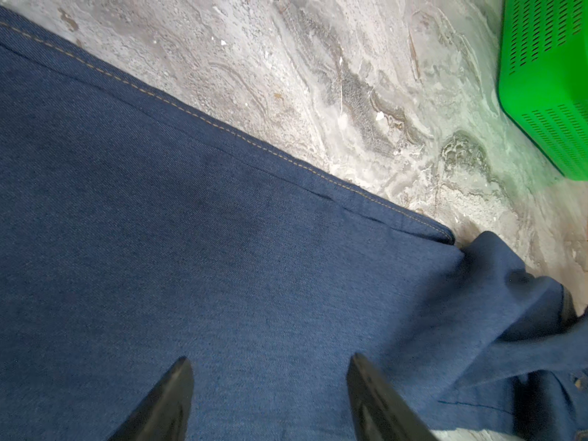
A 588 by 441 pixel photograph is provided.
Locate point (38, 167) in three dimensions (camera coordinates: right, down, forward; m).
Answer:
(-0.130, -0.025, 0.114)

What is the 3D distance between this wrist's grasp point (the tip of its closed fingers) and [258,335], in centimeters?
7.5

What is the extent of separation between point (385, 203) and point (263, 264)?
13.8 cm

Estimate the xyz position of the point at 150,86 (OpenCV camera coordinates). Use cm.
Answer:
(-8.9, -7.7, 14.6)

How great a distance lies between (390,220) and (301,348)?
5.50 inches

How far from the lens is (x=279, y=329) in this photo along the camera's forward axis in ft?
0.563

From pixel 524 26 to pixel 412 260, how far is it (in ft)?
1.211

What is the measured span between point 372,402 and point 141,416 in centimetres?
6.4

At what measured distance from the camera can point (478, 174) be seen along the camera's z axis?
1.162ft

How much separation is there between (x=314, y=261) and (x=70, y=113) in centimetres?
17.4

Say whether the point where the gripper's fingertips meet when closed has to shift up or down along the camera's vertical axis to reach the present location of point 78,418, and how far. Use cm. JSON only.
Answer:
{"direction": "down", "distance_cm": 3.9}

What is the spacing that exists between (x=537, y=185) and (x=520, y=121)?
11.5cm

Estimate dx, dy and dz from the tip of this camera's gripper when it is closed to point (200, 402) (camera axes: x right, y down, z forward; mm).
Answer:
(-46, 49, 49)

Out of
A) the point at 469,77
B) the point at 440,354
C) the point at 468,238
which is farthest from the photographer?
the point at 469,77

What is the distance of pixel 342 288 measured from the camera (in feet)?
0.669

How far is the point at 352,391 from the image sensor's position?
8.9 centimetres

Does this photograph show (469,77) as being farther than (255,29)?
Yes

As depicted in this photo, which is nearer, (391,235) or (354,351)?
(354,351)

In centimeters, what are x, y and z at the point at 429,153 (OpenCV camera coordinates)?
(15.0, -7.0, 29.8)

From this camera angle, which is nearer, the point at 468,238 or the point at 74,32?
the point at 74,32

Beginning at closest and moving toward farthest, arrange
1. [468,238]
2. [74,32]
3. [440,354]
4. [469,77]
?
[74,32], [440,354], [468,238], [469,77]

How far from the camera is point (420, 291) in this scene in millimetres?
253

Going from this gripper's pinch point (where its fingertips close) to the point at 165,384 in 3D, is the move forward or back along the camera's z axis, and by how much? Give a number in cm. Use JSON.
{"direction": "back", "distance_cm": 2.0}

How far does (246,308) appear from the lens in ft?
0.529

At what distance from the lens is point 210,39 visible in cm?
17.0

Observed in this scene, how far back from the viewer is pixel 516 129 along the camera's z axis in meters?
0.426

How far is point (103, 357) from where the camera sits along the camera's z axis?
0.118 m
